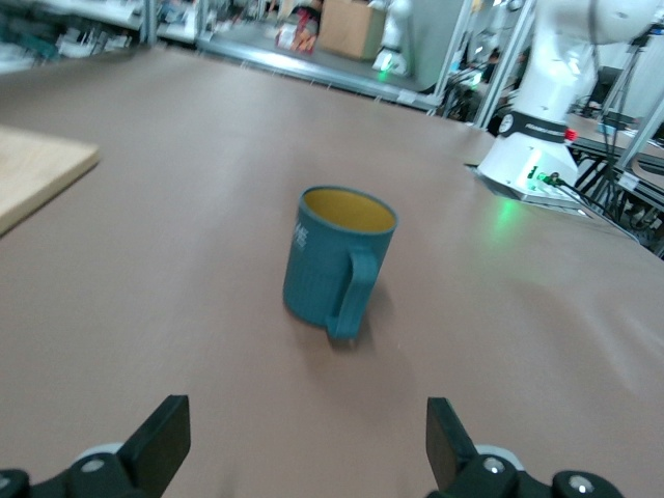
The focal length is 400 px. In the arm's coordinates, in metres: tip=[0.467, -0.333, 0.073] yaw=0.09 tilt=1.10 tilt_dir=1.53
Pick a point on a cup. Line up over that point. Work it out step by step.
Cup: at (337, 265)
Where the gripper would land: below the image
Error right in the image ≈ 0.019 m
Error up in the image ≈ 0.142 m
Image right, in the arm's axes = (cos(yaw), sin(yaw)) = (cos(0.09), sin(0.09)) = (0.996, 0.090)
Image up, in the arm's axes = (-sin(yaw), cos(yaw)) = (-0.090, 0.996)
Move = error right * image right + error up * image up = 0.019 * (0.996, 0.090) + 0.142 * (-0.090, 0.996) = (0.006, 0.143) m
Goal = tip + move = (0.467, -0.333) + (0.006, 0.143) = (0.473, -0.190) m
Length of the move = sqrt(0.006^2 + 0.143^2) = 0.143 m
Lined up to begin with (within 0.02 m)? 0.143 >= 0.02, so no
